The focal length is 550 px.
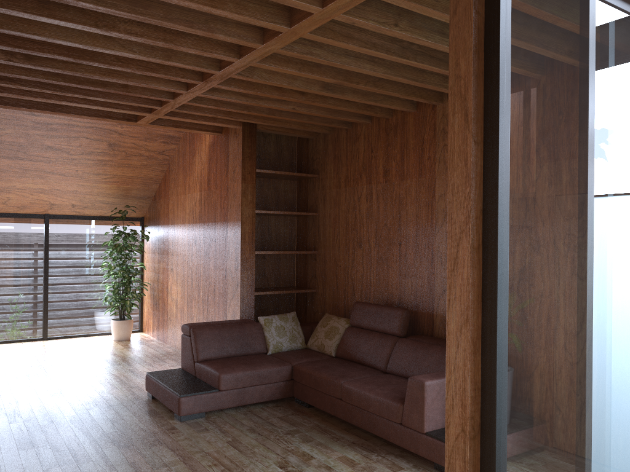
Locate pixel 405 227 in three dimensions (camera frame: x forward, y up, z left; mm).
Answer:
(4372, 92, -656)

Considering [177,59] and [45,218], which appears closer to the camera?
[177,59]

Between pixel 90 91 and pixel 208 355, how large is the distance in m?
2.17

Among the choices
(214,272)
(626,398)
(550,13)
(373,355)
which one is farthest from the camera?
(214,272)

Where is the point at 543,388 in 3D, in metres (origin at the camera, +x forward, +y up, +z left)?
(1.60, -0.44, -0.64)

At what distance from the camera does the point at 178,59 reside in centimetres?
320

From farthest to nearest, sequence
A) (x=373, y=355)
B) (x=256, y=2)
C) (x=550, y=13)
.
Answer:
(x=373, y=355) → (x=256, y=2) → (x=550, y=13)

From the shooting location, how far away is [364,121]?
4704mm

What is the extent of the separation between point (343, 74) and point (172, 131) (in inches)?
123

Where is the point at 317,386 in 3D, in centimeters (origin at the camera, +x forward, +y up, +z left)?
(395, -107, 4)

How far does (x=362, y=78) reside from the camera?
3.62 meters

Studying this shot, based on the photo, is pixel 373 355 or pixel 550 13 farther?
pixel 373 355

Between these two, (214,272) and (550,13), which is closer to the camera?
(550,13)

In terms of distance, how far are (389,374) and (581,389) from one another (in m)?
2.48

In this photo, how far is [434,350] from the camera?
370 cm

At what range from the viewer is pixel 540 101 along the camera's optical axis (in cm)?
162

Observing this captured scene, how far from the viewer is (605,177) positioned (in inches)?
57.2

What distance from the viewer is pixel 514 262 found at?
1.68 meters

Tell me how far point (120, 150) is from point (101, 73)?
109 inches

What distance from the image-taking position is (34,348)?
244 inches

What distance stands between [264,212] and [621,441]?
3.96m

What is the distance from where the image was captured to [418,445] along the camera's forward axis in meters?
3.11

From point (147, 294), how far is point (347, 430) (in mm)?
4387
